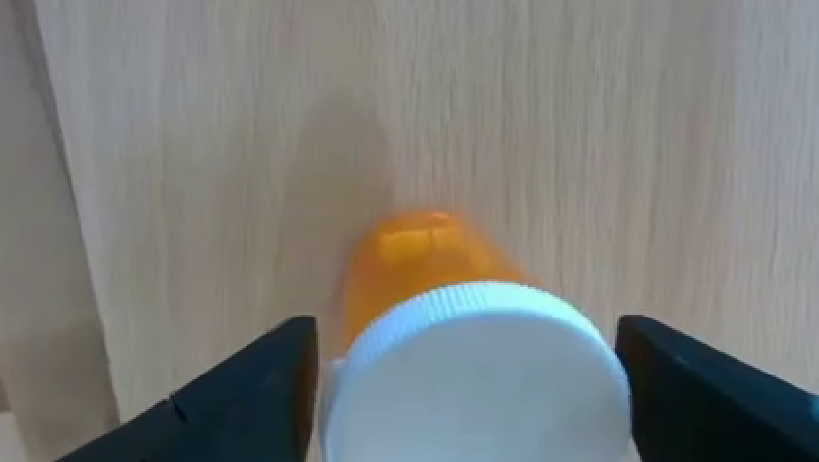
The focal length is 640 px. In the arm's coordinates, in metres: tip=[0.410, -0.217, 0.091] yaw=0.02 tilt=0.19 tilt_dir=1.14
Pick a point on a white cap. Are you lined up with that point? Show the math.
White cap: pixel (474, 407)
Going straight down, the gripper lands at: (490, 359)
Gap right in the picture ~ -0.006 m
Gap up in the picture ~ 0.002 m
Picture right, in the arm's axes = (cos(yaw), sin(yaw)) = (cos(0.02), sin(0.02)) = (1.000, 0.020)
Picture up, in the arm's axes = (-sin(yaw), cos(yaw)) = (-0.020, 1.000)
Move = gap right * picture right + gap up * picture up = -0.006 * (1.000, 0.020) + 0.002 * (-0.020, 1.000) = (-0.006, 0.002) m
New position = tip + move = (0.410, -0.217) + (-0.006, 0.002) = (0.404, -0.215) m
Distance to move = sqrt((-0.006)**2 + 0.002**2) = 0.006 m
Lined up (within 0.02 m)? 0.006 < 0.02, so yes
